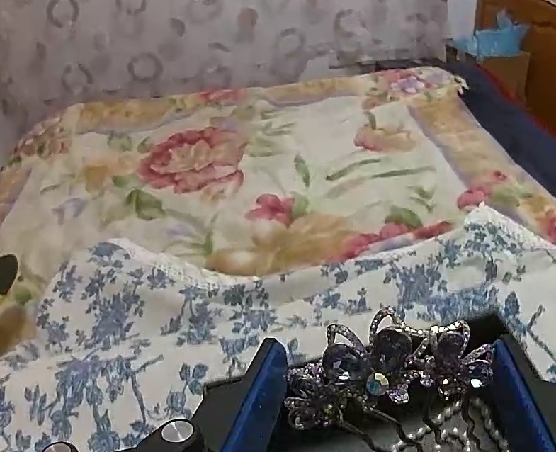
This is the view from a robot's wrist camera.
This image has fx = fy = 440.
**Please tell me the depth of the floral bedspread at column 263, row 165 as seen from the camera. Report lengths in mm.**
935 mm

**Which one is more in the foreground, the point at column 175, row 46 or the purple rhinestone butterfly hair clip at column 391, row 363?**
the purple rhinestone butterfly hair clip at column 391, row 363

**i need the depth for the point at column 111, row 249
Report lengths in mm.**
685 mm

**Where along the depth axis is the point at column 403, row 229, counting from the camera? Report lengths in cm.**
71.2 cm

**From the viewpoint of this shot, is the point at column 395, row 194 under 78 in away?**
yes

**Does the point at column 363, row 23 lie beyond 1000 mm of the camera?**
yes

